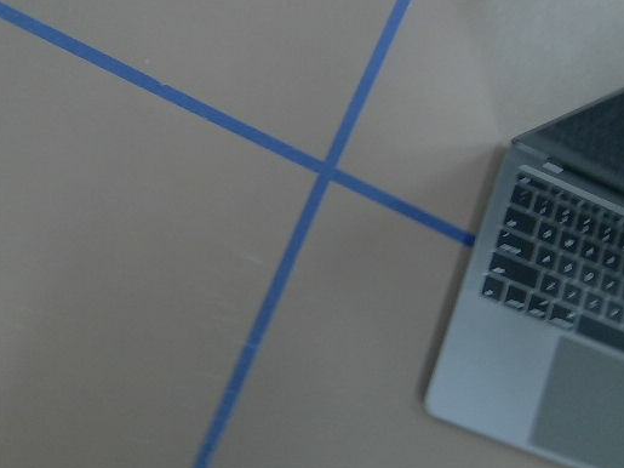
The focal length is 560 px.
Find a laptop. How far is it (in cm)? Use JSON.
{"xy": [553, 365], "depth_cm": 42.3}
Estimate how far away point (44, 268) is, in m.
0.380
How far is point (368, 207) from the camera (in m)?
0.419
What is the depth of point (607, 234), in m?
0.439
